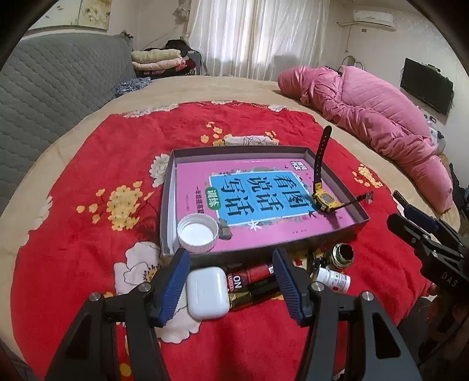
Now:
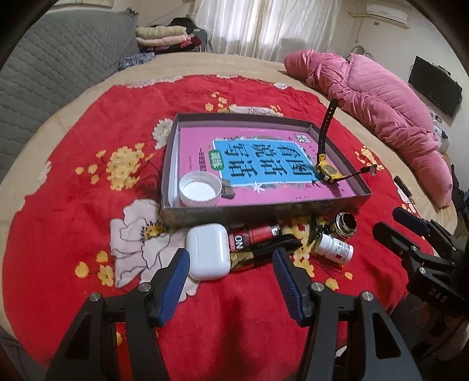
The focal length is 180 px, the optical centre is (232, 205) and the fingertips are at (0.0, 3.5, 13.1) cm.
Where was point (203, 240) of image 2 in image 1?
[202, 283]
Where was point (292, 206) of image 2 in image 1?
[289, 243]
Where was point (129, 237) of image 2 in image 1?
[133, 280]
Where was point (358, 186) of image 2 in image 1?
[356, 211]
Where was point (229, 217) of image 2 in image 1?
[226, 258]
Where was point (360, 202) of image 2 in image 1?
[358, 228]
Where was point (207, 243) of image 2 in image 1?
[206, 287]
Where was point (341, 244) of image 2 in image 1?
[338, 276]
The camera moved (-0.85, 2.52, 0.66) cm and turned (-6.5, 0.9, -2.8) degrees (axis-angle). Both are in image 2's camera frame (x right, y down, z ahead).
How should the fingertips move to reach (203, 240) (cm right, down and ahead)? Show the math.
Same point in image 1: (202, 283)
Lens distortion: too large to triangulate
Estimated depth ≈ 17.5 cm
Right of the camera = (x − centre x) × depth ÷ focal length = (203 − 232) × 17.5 ÷ 180 = -2.8 cm
Down from the camera = (y − centre y) × depth ÷ focal length = (240 − 205) × 17.5 ÷ 180 = 3.4 cm
Offset = (right, down, depth) − fingertips = (-2.8, 3.4, 17.5) − (0.0, 3.5, 13.1) = (-2.8, -0.1, 4.4) cm
Would the fingertips close on that exact spot? no
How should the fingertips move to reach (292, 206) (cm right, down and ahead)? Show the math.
Same point in image 1: (289, 243)
Lens distortion: too large to triangulate
Estimated depth ≈ 19.8 cm
Right of the camera ≈ 6.8 cm
Down from the camera ≈ 0.2 cm
Offset = (right, down, depth) − fingertips = (6.8, 0.2, 19.8) − (0.0, 3.5, 13.1) = (6.8, -3.3, 6.7) cm
Would the fingertips close on that exact spot? no
